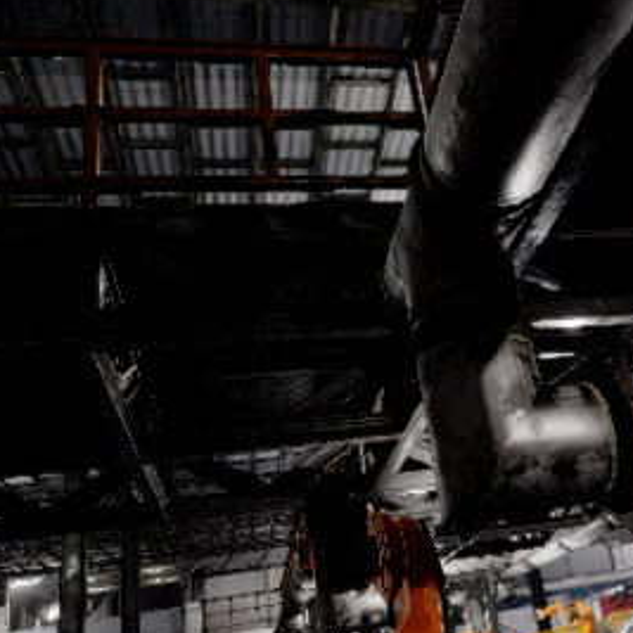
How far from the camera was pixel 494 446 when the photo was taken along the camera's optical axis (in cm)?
273

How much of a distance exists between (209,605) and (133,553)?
18329mm

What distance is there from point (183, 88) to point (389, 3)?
355 centimetres

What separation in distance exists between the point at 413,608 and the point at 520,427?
1.09m

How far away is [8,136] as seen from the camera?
36.7 ft

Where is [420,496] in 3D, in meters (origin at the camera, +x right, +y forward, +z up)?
(1.69, 11.75, -2.80)

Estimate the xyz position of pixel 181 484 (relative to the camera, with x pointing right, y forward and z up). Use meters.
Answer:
(-4.54, 28.32, -5.97)

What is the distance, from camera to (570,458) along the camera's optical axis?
2742mm

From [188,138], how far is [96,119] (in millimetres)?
6834

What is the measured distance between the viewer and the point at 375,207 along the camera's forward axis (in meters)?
4.36

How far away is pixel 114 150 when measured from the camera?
11575mm

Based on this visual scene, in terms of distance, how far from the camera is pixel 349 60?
5.04 meters

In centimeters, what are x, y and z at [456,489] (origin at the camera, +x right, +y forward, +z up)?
(53, 277, -64)

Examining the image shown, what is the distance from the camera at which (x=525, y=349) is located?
2956 mm

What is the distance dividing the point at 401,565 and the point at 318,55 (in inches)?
129

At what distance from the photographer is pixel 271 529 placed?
3841cm

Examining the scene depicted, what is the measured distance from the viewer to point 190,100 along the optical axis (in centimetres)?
1072
